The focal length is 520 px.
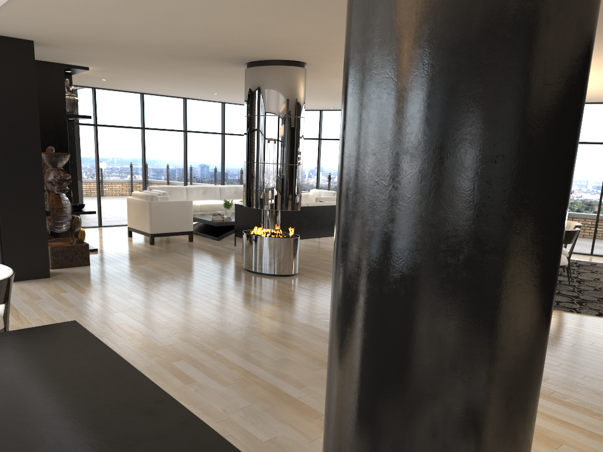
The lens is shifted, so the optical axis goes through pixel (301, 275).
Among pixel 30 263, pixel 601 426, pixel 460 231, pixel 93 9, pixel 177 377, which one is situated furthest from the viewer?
pixel 30 263

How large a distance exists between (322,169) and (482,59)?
1178cm

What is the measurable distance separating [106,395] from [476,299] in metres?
1.28

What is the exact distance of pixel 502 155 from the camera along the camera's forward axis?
5.70 ft

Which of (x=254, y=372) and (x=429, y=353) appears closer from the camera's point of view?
(x=429, y=353)

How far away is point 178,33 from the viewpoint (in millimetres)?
5190

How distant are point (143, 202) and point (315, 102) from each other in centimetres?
449

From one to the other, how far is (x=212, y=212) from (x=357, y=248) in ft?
31.9

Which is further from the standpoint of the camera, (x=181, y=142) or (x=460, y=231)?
(x=181, y=142)

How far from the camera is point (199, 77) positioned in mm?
8164

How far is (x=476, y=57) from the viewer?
1.67m

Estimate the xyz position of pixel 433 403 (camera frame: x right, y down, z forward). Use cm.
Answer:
(50, 48, 195)

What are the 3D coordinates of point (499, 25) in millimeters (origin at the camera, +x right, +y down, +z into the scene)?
(628, -796, 1648)

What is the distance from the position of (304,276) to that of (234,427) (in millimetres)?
4071

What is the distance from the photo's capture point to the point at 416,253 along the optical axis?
1.84 m

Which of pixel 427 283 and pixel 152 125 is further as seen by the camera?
pixel 152 125

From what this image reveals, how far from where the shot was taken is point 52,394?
1133mm

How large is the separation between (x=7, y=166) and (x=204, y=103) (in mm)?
6512

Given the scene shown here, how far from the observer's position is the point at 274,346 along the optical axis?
14.6 feet

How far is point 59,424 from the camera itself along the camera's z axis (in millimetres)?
1014

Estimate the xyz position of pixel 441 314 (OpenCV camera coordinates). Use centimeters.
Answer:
(50, 14, 187)

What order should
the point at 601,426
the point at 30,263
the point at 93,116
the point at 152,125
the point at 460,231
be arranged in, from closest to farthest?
1. the point at 460,231
2. the point at 601,426
3. the point at 30,263
4. the point at 93,116
5. the point at 152,125

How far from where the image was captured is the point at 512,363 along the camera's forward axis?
194 cm
